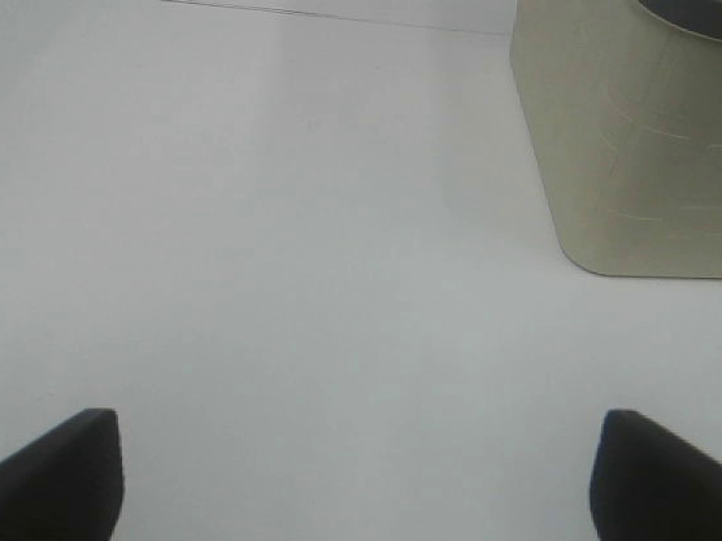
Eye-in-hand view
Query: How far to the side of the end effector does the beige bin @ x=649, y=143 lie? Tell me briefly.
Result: Something like 172 mm to the right.
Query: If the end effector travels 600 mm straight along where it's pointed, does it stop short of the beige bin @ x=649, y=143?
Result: no
